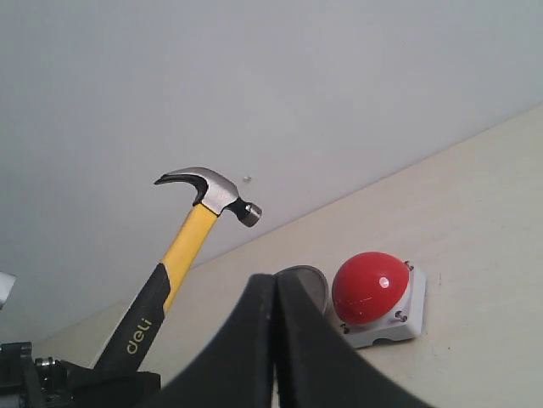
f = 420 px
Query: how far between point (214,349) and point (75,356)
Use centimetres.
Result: 113.3 cm
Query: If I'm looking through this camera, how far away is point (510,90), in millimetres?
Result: 606 mm
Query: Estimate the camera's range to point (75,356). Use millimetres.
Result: 1037 mm
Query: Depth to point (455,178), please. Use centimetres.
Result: 59.7 cm
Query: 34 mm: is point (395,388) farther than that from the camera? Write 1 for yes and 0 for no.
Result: 1
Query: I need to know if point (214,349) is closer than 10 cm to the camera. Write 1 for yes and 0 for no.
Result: 1
